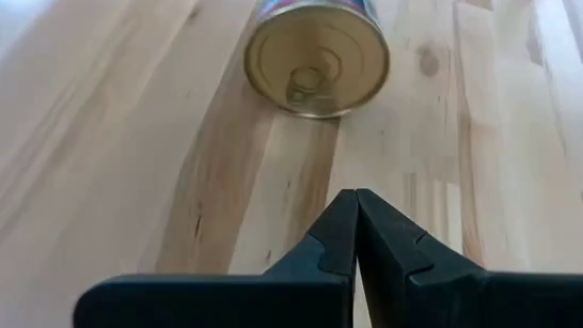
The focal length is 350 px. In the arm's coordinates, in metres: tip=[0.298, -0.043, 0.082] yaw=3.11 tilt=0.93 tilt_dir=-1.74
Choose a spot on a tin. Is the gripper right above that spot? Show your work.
Tin: at (316, 56)
Where the gripper would land: (315, 274)
Offset right in the image ≈ -0.008 m
Offset up in the image ≈ 0.109 m
Image right, in the arm's axes = (cos(yaw), sin(yaw)) = (cos(3.11), sin(3.11)) = (-1.000, 0.032)
Image up, in the arm's axes = (-sin(yaw), cos(yaw)) = (-0.032, -1.000)
Move = offset right · image right + offset up · image up = -0.008 · (-1.000, 0.032) + 0.109 · (-0.032, -1.000) = (0.005, -0.109) m
New position = tip + move = (0.298, -0.043) + (0.005, -0.109) = (0.303, -0.152) m
Distance to move = √(0.005² + (-0.109)²) = 0.109 m
Lined up (within 0.02 m)? 0.109 ≥ 0.02, so no
